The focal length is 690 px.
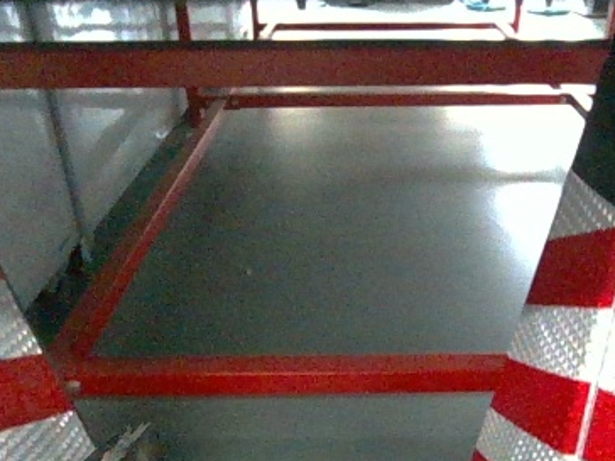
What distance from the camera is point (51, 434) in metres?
0.583

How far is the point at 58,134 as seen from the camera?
128.0 cm

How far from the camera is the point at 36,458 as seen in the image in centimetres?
56.5

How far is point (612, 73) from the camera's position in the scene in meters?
0.479

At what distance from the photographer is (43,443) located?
0.574 meters

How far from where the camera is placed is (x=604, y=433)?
499mm

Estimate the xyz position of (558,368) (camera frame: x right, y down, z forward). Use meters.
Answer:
(0.202, 0.112, 0.529)

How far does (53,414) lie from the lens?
0.586 m

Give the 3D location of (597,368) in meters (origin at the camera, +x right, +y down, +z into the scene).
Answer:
(0.217, 0.104, 0.487)

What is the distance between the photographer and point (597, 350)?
1.588 ft

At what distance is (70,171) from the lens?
131.4cm

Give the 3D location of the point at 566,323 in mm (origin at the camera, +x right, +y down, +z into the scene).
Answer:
(204, 73, 518)
